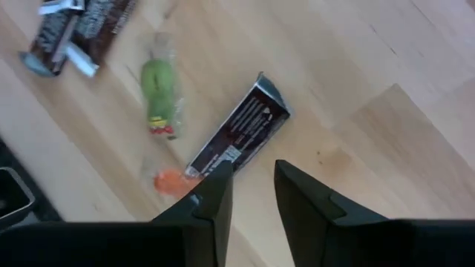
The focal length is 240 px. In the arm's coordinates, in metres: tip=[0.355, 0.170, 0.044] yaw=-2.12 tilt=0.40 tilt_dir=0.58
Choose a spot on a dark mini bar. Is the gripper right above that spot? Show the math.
Dark mini bar: at (239, 127)
Spot straight below the gripper: (279, 148)
Gap right in the picture ≈ -0.022 m
Gap up in the picture ≈ 0.013 m
Picture right, in the arm's axes = (cos(yaw), sin(yaw)) = (cos(-2.12), sin(-2.12)) = (-0.522, -0.853)
Picture up, in the arm's axes = (-sin(yaw), cos(yaw)) = (0.853, -0.522)
Move = gap right × picture right + gap up × picture up = -0.022 × (-0.522, -0.853) + 0.013 × (0.853, -0.522) = (0.023, 0.012) m
Goal = tip + move = (0.355, 0.170) + (0.023, 0.012) = (0.378, 0.182) m
Length of the move = √(0.023² + 0.012²) = 0.026 m
Lined up (within 0.02 m)? 0.026 ≥ 0.02, so no
